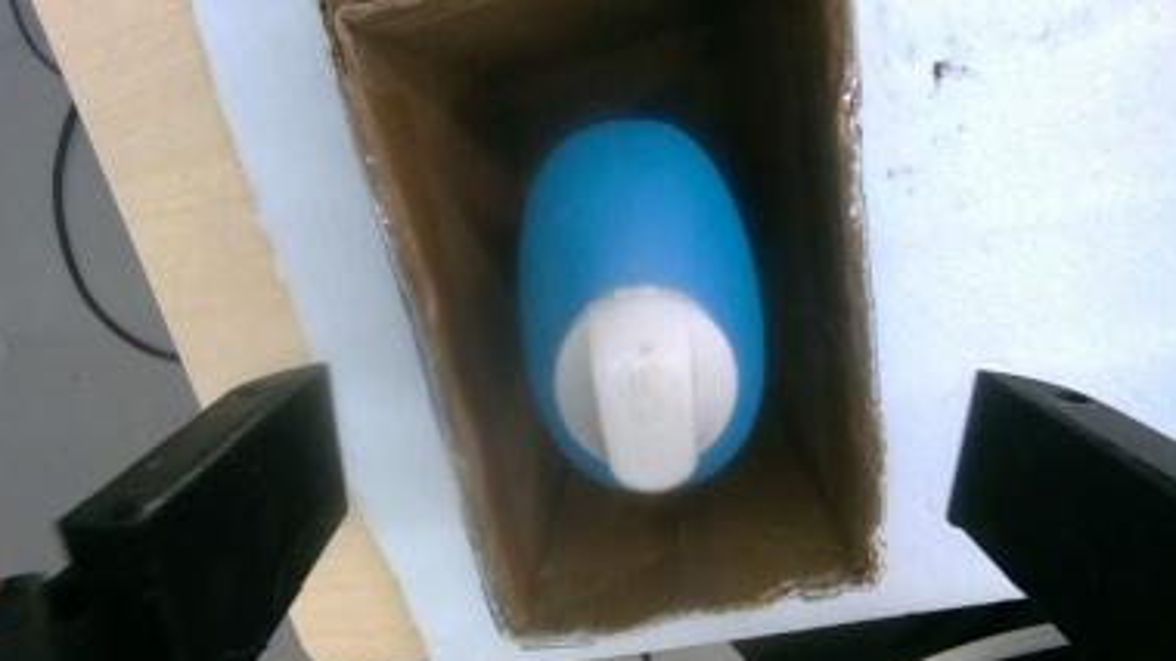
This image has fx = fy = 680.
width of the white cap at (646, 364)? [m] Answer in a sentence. The width of the white cap at (646, 364) is 0.032 m.
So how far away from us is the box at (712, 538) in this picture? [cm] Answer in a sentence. Seen from the camera, the box at (712, 538) lies at a depth of 19.5 cm.
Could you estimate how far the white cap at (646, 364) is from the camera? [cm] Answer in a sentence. From where the picture was taken, the white cap at (646, 364) is about 11.1 cm away.
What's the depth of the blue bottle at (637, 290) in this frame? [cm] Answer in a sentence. The camera is separated from the blue bottle at (637, 290) by 12.4 cm.
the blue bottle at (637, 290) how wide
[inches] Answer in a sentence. The blue bottle at (637, 290) has a width of 2.0 in.
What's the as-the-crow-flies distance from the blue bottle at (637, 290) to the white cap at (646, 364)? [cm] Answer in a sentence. Going straight from the blue bottle at (637, 290) to the white cap at (646, 364) covers 1.9 cm.
